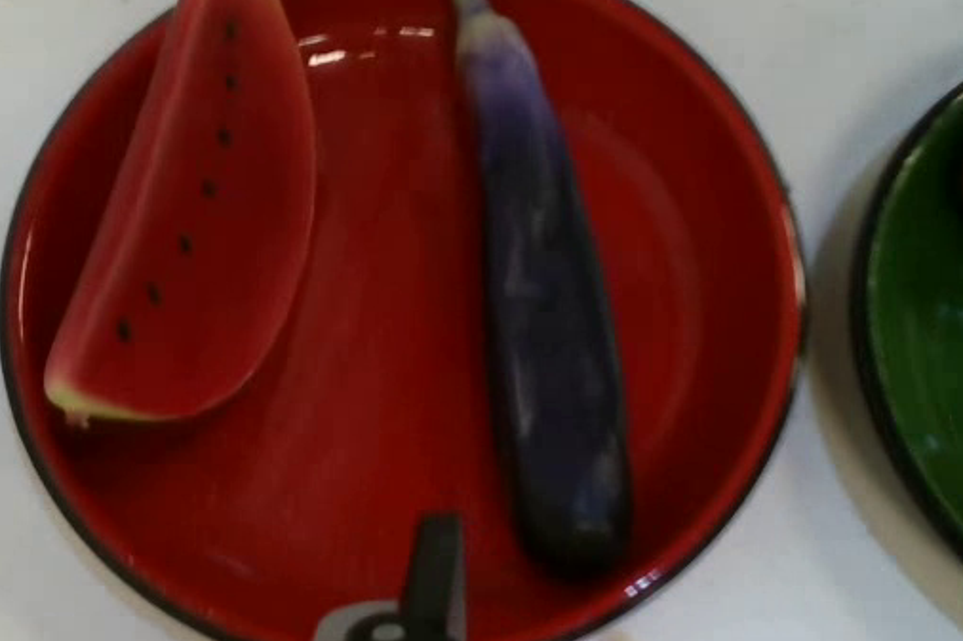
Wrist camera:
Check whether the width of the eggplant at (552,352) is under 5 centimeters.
Yes
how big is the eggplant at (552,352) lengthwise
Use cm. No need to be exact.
Somewhere around 18 centimeters.
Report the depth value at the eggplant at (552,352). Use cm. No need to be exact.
Roughly 34 centimeters from the viewpoint.
